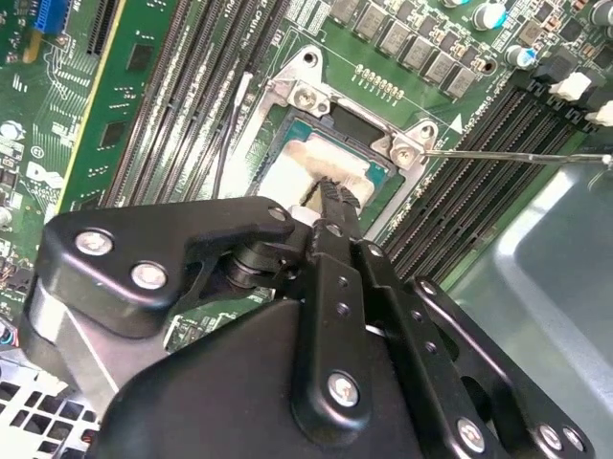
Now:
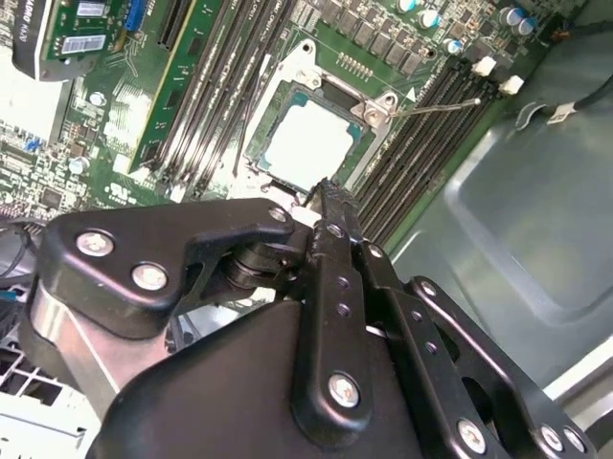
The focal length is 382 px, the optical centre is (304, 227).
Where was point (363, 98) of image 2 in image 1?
[390, 130]
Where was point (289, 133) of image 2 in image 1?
[285, 178]
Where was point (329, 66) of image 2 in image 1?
[342, 84]
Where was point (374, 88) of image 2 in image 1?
[406, 115]
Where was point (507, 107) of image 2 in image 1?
[590, 141]
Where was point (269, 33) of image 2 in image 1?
[255, 38]
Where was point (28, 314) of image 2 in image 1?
on the gripper
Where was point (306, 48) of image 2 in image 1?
[308, 58]
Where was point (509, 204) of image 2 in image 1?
[610, 292]
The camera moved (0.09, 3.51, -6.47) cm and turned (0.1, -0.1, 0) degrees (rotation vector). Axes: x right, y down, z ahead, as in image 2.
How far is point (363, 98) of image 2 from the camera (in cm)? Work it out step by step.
In image 1: (390, 130)
Lens distortion: small
With the camera's turn undone = (390, 130) rotated by (-0.1, 0.1, 0) degrees = (391, 131)
Shift in y = 131 - 98 = 33 px
Pixels from centre = 131 - 227 = -96 px
Depth = (focal length · move down - pixels from centre · move ahead) / shift = (382 · 3.51 - (-96) · (-6.47)) / 33 = (1340.82 - 621.12) / 33 = 719.7 / 33 = 21.8 cm
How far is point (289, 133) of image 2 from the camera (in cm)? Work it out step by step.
In image 1: (285, 178)
Lens distortion: small
With the camera's turn undone = (285, 178) rotated by (-0.1, 0.1, 0) degrees = (286, 179)
Shift in y = 179 - 133 = 46 px
Pixels from centre = 179 - 227 = -48 px
Depth = (focal length · move down - pixels from centre · move ahead) / shift = (382 · 3.51 - (-48) · (-6.47)) / 46 = (1340.82 - 310.56) / 46 = 1030.26 / 46 = 22.4 cm
